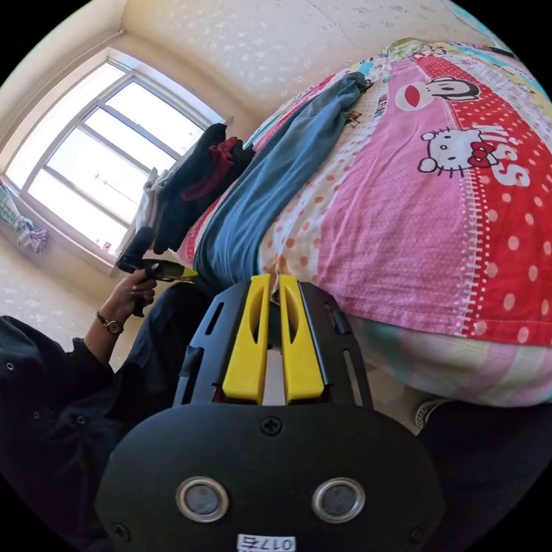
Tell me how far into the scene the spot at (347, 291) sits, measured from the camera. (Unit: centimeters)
13 cm

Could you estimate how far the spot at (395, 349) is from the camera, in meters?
0.11 m

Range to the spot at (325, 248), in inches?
6 in

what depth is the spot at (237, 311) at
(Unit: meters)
0.09 m

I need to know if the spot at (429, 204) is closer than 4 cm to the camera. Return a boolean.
false

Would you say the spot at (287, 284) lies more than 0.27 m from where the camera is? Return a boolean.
false

